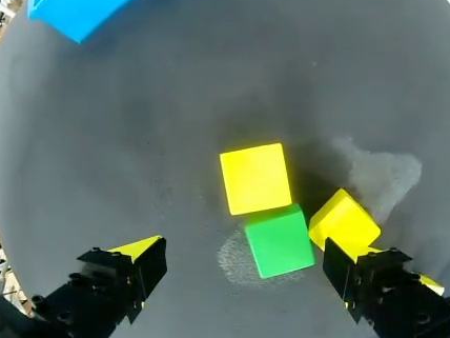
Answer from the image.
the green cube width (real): 1 inch
